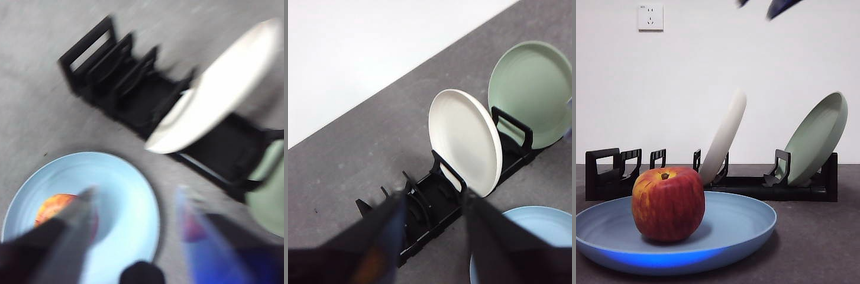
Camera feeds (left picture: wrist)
The plate located at (124, 196) lies at roughly 0.376 metres from the camera.
For pixel (119, 116) versus pixel (260, 217), the deeper object is pixel (119, 116).
The distance from the camera to pixel (81, 12) is 0.555 metres.
Pixel (5, 202) is at a depth of 0.382 metres.
From the look of it, pixel (79, 239) is 0.098 metres from the camera.
Of pixel (104, 274) and pixel (4, 158), the camera is farther from pixel (4, 158).
A string stretched from the plate located at (124, 196) to pixel (4, 158) would measure 0.200 metres.
Pixel (119, 116) and pixel (260, 217) are 0.237 metres apart.
